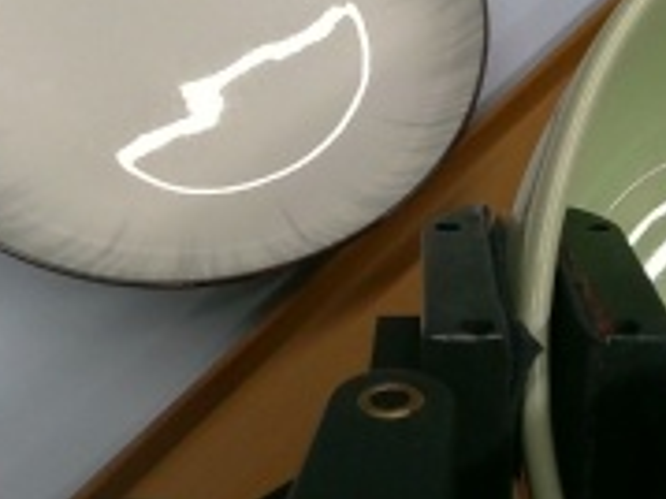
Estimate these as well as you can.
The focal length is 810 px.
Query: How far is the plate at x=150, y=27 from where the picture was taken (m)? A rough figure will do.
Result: 0.27 m, roughly.
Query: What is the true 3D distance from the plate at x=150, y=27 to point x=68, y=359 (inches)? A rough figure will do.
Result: Straight line: 4 in.
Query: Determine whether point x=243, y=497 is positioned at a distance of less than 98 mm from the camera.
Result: No
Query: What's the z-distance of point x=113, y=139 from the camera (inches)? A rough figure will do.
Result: It's roughly 10 in from the lens.
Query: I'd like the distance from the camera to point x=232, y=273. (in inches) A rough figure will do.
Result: 9 in.
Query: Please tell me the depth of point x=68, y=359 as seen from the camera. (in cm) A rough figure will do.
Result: That's 24 cm.
